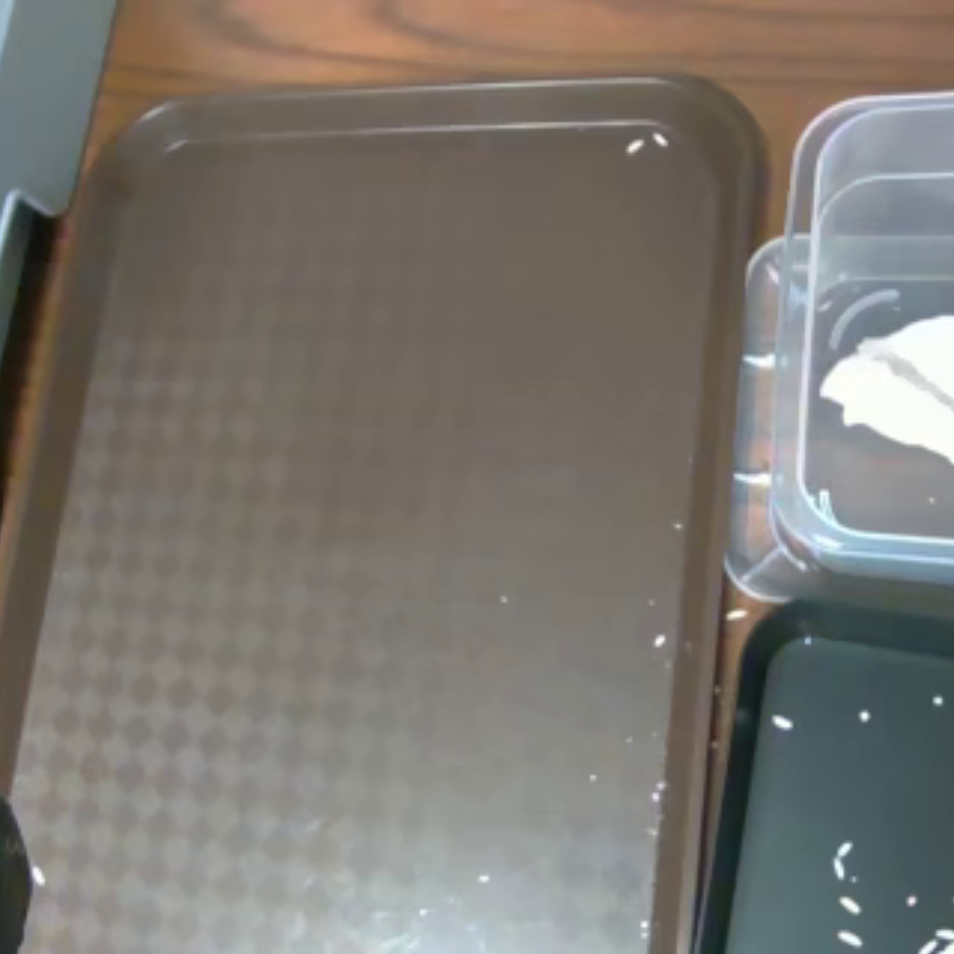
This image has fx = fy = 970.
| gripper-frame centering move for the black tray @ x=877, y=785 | right: 5.2 in and down: 5.7 in |
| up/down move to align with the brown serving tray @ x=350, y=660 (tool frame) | down: 5.3 in |
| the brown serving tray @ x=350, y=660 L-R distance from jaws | left: 2.2 in |
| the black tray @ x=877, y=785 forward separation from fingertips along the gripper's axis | 7.6 in |
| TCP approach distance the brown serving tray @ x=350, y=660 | 10.1 in |
